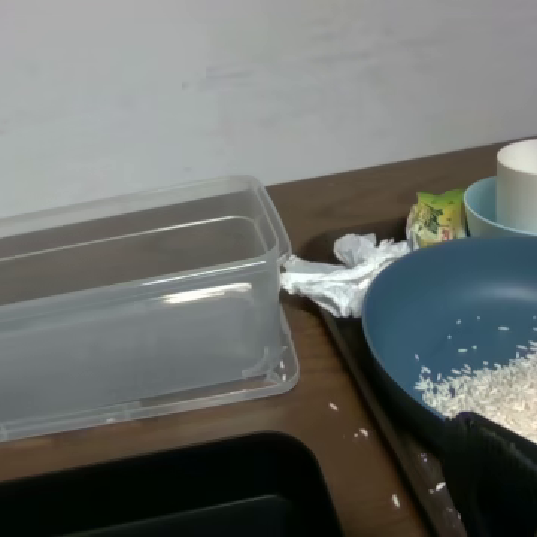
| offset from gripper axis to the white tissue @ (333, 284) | right 9.2 centimeters, down 9.5 centimeters |
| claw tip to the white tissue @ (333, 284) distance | 28.0 centimeters |
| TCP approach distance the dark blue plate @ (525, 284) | 23.2 centimeters |
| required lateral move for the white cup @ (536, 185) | right |
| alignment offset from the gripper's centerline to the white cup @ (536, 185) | right 23.1 centimeters, down 2.4 centimeters |
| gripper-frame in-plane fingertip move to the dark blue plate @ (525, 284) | right 22.6 centimeters, down 8.7 centimeters |
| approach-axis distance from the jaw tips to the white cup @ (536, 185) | 26.0 centimeters |
